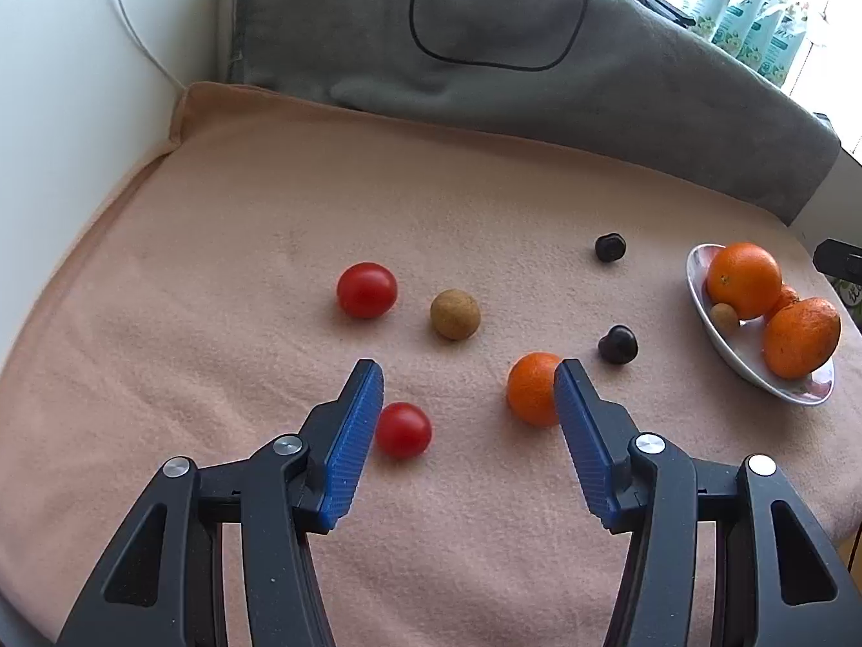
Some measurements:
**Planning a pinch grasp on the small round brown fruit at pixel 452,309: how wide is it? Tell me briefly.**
It measures about 1.1 inches.

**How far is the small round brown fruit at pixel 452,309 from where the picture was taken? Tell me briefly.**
8.3 inches or so.

